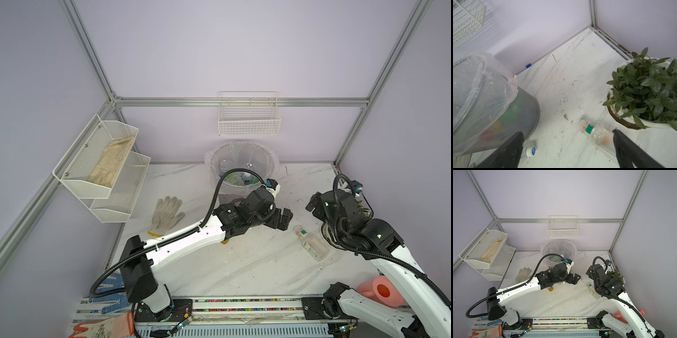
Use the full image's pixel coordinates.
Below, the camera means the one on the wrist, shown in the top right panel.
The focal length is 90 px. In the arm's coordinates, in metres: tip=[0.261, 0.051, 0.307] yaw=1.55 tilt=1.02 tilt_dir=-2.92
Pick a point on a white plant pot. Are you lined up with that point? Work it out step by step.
White plant pot: pixel (656, 124)
Spot straight below the gripper: (596, 136)
Gap right in the picture ≈ 0.134 m
Gap up in the picture ≈ 0.017 m
Picture right, in the arm's axes = (cos(yaw), sin(yaw)) = (cos(1.55), sin(1.55)) = (0.021, 1.000)
Picture up, in the arm's axes = (-sin(yaw), cos(yaw)) = (-1.000, 0.021)
Move = gap right × picture right + gap up × picture up = 0.134 × (0.021, 1.000) + 0.017 × (-1.000, 0.021) = (-0.014, 0.134) m
Target = tip + move = (0.261, 0.051) + (-0.014, 0.134) = (0.247, 0.185) m
Length of the move = √((-0.014)² + 0.134²) = 0.135 m
Lined up (within 0.02 m)? 0.135 ≥ 0.02, so no
